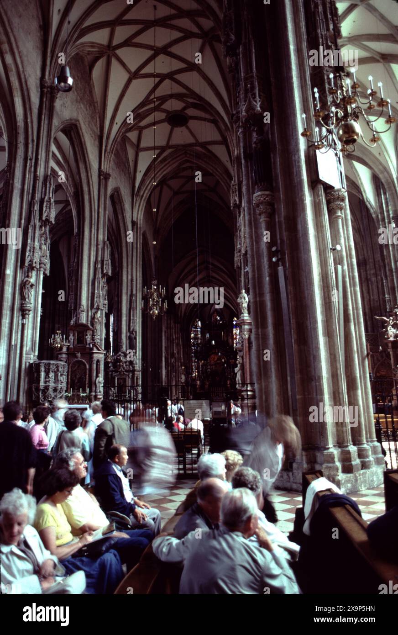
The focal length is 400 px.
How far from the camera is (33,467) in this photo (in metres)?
3.59

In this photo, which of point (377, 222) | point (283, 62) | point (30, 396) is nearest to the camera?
point (283, 62)

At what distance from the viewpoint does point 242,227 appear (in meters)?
13.6

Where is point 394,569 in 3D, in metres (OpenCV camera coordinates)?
(0.81, 1.04, 1.65)

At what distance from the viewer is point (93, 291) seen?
1803cm

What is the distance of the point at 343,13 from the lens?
14281 millimetres

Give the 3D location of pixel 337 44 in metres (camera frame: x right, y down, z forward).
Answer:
(2.72, -5.34, 7.80)

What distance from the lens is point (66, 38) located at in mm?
15008

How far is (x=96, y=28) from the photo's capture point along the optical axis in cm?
1623

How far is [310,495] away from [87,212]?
59.3 feet

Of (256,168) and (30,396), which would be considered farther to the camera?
(30,396)

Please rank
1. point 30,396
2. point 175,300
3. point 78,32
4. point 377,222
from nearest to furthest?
point 30,396
point 78,32
point 377,222
point 175,300

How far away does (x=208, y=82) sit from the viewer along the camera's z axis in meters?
19.0

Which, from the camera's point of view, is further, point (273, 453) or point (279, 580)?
point (273, 453)

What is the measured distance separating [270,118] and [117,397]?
383 inches

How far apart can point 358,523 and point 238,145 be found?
14.3 m

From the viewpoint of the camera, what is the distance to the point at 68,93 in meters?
16.7

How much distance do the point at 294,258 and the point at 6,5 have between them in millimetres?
12894

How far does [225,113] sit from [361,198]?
881cm

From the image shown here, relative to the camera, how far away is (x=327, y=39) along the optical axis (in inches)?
298

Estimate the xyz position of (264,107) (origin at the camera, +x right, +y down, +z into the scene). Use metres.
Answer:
(1.25, -4.02, 7.62)

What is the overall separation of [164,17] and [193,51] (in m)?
2.06

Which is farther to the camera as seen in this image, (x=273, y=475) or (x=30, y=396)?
(x=30, y=396)
